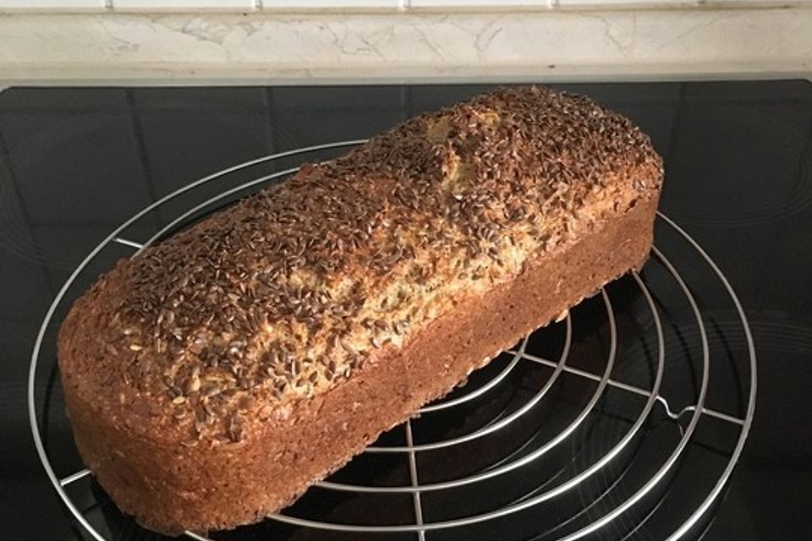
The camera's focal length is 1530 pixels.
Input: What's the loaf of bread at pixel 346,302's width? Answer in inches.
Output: Roughly 4.0 in
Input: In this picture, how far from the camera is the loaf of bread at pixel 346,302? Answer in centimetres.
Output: Roughly 57.8 cm
